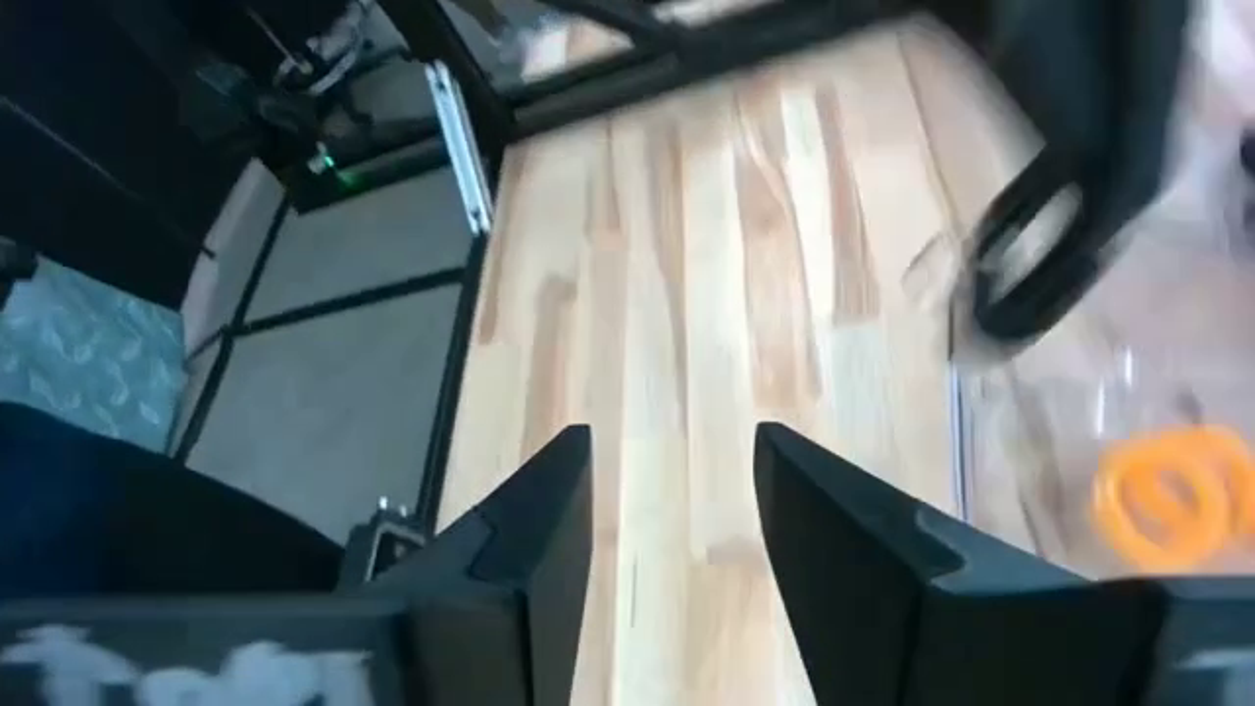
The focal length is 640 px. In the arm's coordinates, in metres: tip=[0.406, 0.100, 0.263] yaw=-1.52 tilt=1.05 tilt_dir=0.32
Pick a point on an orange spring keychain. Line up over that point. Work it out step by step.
Orange spring keychain: at (1165, 526)
Spot straight below the gripper: (878, 681)
Error right in the picture: about 0.136 m
Error up in the picture: about 0.052 m
Picture right, in the arm's axes = (cos(yaw), sin(yaw)) = (cos(-1.52), sin(-1.52)) = (0.051, -0.999)
Picture up, in the arm's axes = (-sin(yaw), cos(yaw)) = (0.999, 0.051)
Move = error right * picture right + error up * picture up = 0.136 * (0.051, -0.999) + 0.052 * (0.999, 0.051) = (0.059, -0.133) m
Target = tip + move = (0.406, 0.100) + (0.059, -0.133) = (0.465, -0.033) m
Distance to move = sqrt(0.059^2 + (-0.133)^2) = 0.145 m
Lined up already (within 0.02 m)? 0.145 >= 0.02, so no
